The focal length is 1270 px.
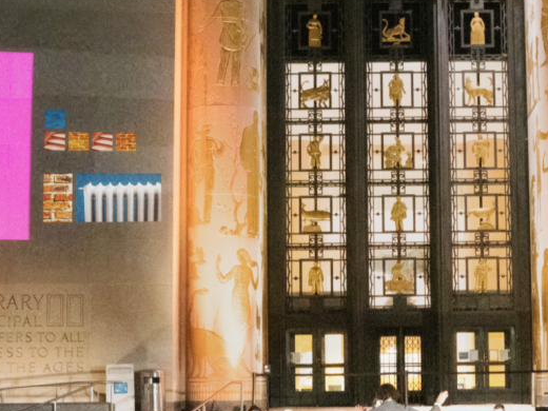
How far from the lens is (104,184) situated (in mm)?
23789

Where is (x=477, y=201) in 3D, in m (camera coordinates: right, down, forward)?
(4.04, -0.07, 25.02)

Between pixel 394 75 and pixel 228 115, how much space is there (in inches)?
146

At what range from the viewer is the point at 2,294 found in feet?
76.8

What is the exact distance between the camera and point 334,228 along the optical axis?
83.4ft

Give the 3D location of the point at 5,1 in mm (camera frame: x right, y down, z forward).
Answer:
(-4843, -3709, 23800)

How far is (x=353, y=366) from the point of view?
82.1ft

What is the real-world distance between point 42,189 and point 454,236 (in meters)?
7.93

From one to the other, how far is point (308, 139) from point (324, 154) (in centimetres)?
44

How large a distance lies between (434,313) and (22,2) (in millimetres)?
9778

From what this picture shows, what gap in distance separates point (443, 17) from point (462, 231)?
14.2 feet

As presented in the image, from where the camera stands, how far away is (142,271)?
2372cm

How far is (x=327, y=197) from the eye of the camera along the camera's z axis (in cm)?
2539

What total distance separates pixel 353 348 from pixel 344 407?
1.22 m

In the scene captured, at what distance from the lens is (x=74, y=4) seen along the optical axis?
24.0 m

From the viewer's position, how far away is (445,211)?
25023 millimetres

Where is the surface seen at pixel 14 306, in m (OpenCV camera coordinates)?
(-4.62, 1.81, 23.39)

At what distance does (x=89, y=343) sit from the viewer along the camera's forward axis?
23507 mm
